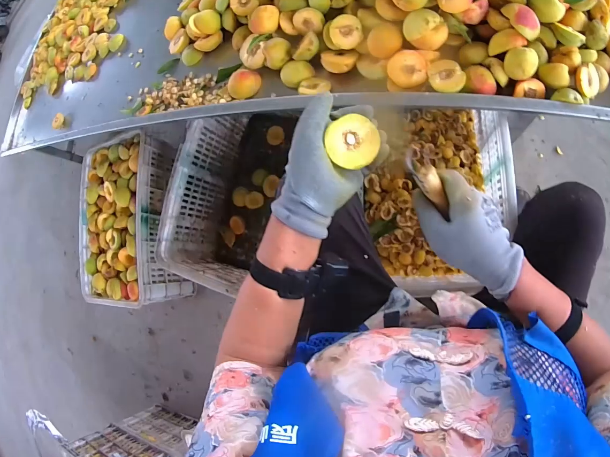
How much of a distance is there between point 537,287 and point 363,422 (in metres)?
0.219

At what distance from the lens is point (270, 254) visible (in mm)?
357

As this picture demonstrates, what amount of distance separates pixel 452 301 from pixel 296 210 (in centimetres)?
25.4

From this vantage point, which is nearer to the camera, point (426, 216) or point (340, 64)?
point (426, 216)

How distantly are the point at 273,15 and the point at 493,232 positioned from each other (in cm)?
53.5

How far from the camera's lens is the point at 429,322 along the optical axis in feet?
1.270

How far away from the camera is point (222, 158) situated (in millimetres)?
975

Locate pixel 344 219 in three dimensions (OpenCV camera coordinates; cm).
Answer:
(5.7, -1.4, 47.0)

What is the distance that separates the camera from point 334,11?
51.5cm

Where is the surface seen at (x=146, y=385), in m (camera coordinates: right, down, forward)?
(-0.720, 0.670, 1.183)

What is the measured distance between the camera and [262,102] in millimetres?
547

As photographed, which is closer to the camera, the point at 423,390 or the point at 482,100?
the point at 423,390

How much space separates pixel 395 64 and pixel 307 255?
1.047ft

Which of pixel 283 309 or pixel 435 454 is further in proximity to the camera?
pixel 283 309

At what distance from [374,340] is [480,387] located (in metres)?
0.120

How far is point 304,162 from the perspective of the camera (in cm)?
33.2

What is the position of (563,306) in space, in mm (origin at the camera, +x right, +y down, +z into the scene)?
(265, 91, 259)

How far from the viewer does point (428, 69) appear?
0.447 meters

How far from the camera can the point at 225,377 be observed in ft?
1.068

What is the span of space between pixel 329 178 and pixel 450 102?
0.839 ft

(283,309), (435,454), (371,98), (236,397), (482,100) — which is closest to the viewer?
(435,454)

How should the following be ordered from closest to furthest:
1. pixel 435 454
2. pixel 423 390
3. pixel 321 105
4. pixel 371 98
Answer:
1. pixel 435 454
2. pixel 423 390
3. pixel 321 105
4. pixel 371 98

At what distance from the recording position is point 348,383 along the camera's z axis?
0.272m
